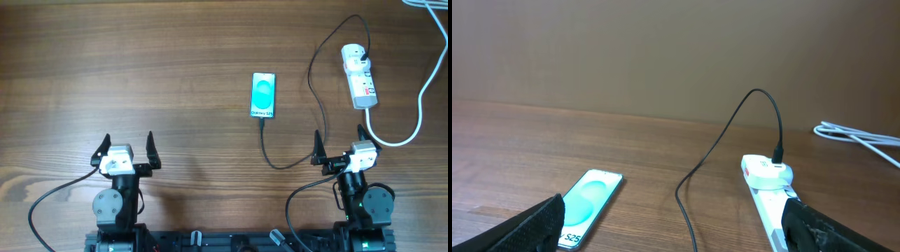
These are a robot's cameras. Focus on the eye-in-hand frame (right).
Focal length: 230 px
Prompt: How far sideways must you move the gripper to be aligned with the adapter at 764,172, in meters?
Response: Right by 0.140 meters.

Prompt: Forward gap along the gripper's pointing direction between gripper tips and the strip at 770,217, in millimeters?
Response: Approximately 157 millimeters.

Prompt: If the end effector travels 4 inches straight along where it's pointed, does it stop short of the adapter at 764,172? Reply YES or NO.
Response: YES.

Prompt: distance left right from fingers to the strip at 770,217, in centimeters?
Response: Right by 13.1 centimeters.

